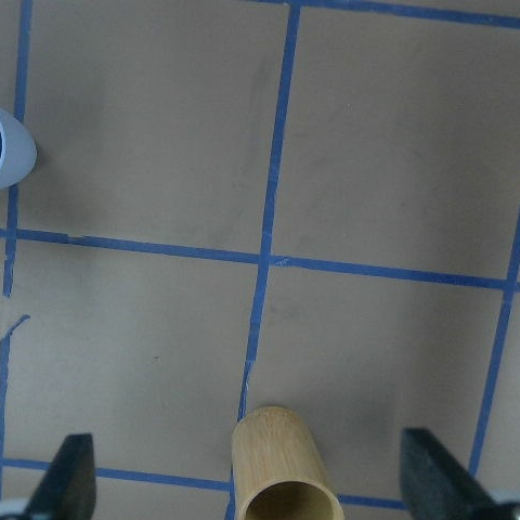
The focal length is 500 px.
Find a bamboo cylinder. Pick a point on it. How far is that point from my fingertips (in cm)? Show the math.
Where the fingertips would meet: at (245, 445), depth: about 16.0 cm
Bamboo cylinder: at (281, 477), depth: about 37.9 cm
Forward = object depth - fingertip depth = 37.9 - 16.0 = 21.9 cm
Right of the fingertips: about 4.2 cm
Down from the fingertips: about 10.7 cm
Total distance = sqrt(forward^2 + right^2 + down^2) = sqrt(21.9^2 + 4.2^2 + 10.7^2) = 24.7 cm
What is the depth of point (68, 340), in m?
0.500
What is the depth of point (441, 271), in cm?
48.1
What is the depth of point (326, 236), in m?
0.480
